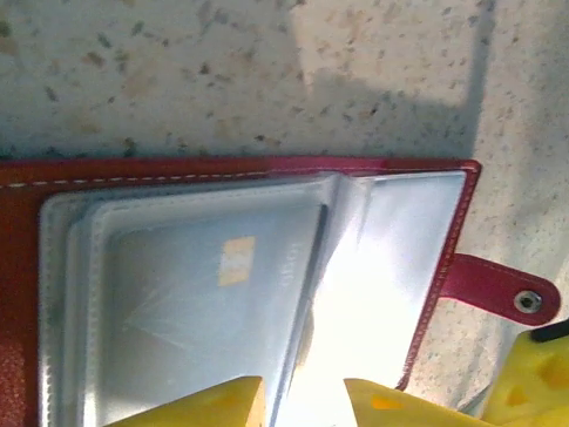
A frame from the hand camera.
camera-to-pixel (445,130) distance (centimeters):
15
pixel (161,318) compared to pixel (447,372), nearer:
pixel (161,318)
estimated depth of pixel (188,207) (centimeters):
9
camera range to pixel (258,73) (centimeters):
10
depth at pixel (319,211) (centimeters):
12
